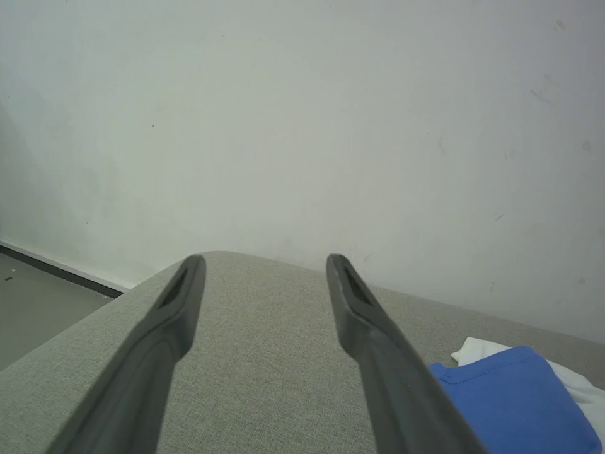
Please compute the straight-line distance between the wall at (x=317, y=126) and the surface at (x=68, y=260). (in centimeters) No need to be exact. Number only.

101

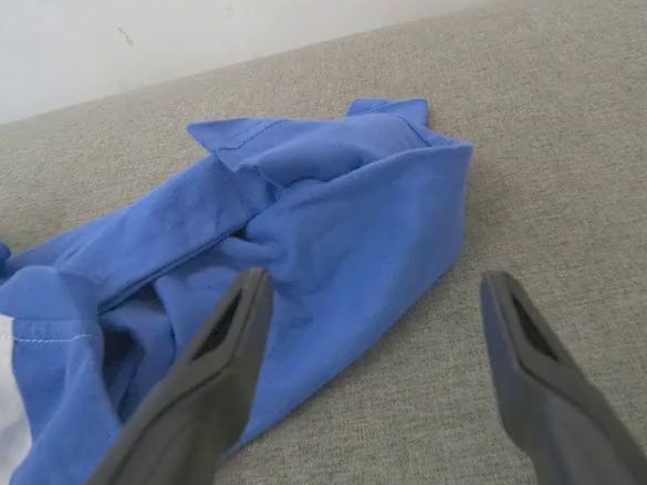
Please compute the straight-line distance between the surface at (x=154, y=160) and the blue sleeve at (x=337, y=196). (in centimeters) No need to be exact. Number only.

17

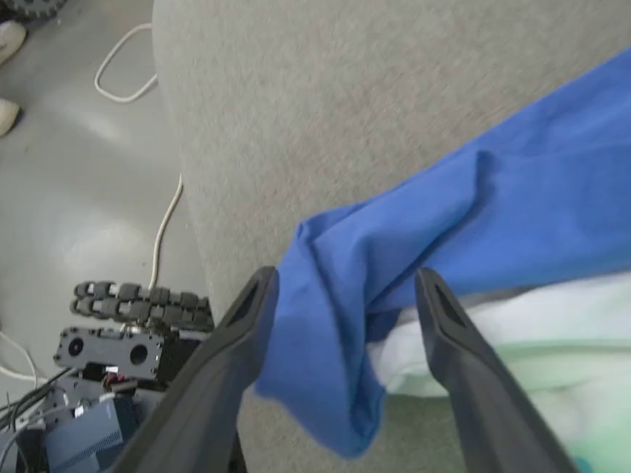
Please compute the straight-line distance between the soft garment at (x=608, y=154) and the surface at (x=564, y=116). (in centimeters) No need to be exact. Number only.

3

